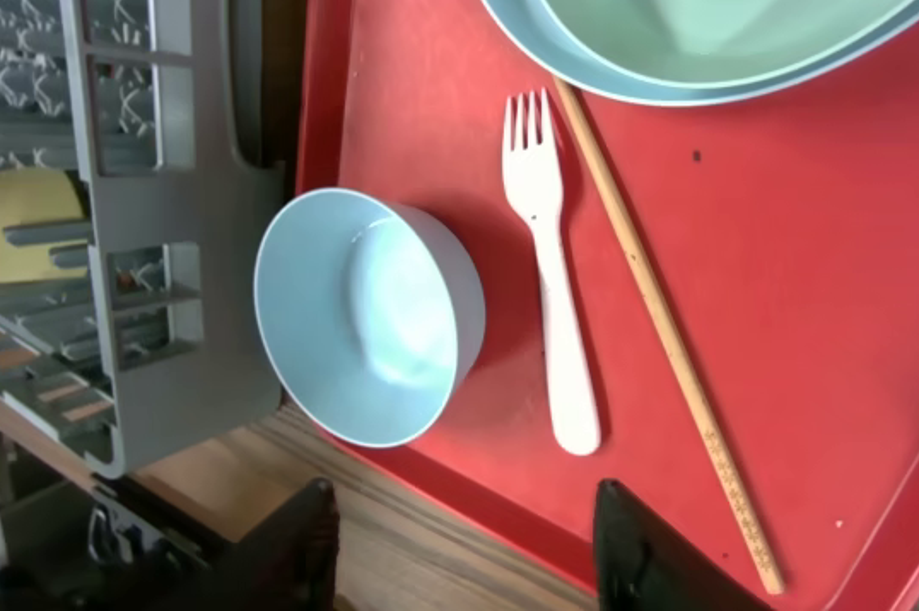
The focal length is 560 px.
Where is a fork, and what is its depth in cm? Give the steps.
Location: (532, 166)
Edges: (517, 96), (581, 455)
Apparent size = √((581 − 517)² + (455 − 96)²) = 365 px
Physical size ≈ 15.7 cm
Depth = focal length × physical size ÷ apparent size = 560 × 15.7 ÷ 365 = 24.1 cm
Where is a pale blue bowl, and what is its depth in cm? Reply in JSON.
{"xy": [369, 297], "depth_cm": 29.6}
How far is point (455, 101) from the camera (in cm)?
24.5
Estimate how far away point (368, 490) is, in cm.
34.3
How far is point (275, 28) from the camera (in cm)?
28.8
